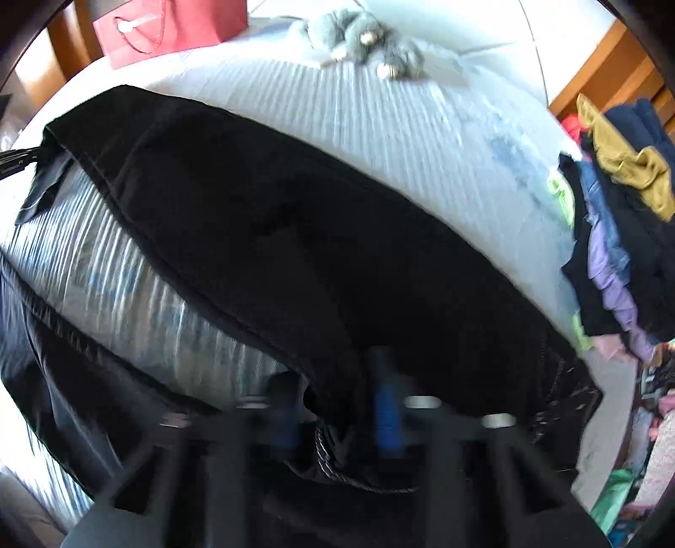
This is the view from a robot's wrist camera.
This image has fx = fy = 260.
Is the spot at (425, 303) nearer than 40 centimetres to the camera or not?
Yes
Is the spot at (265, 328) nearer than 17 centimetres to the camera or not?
Yes
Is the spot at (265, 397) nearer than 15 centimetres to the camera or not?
Yes
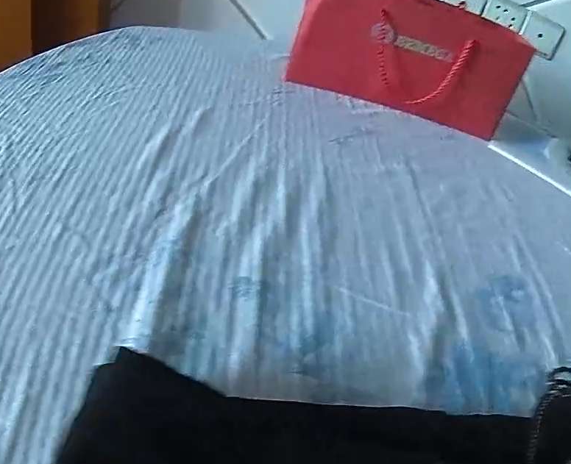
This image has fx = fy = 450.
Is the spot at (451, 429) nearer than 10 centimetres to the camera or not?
No
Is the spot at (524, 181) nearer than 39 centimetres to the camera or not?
No
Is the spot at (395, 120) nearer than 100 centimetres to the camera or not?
Yes
